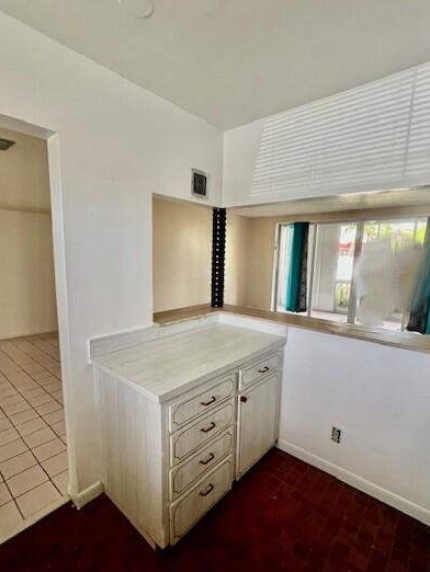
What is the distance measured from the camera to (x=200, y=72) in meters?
1.47

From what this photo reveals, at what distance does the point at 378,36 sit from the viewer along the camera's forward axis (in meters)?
1.22

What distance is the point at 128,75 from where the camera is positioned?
58.0 inches

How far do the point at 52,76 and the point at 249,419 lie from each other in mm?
2032

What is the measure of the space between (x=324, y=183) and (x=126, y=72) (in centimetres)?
128

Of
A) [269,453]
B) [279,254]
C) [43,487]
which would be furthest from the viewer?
[279,254]

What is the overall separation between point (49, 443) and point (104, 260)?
151 centimetres

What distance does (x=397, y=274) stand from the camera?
2016mm

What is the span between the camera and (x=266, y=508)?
1.45 meters

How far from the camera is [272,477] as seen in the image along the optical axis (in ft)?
5.49

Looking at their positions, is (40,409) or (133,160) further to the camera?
(40,409)

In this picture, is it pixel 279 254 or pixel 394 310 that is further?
pixel 279 254

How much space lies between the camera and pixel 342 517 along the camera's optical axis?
142 centimetres

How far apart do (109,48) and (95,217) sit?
768 mm

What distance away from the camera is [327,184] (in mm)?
1721

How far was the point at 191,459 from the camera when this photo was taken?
122cm

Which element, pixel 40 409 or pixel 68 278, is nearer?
pixel 68 278

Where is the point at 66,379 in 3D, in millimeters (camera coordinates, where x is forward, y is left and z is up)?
(1380, 797, -505)

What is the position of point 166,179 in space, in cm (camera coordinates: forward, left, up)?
(175, 32, 68)

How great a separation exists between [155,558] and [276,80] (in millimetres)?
2498

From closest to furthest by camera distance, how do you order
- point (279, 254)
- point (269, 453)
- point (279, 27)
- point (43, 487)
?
point (279, 27)
point (43, 487)
point (269, 453)
point (279, 254)

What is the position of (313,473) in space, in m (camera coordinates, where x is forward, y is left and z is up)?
(1.71, -0.64, -1.24)

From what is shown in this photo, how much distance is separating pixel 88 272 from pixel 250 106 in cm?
147
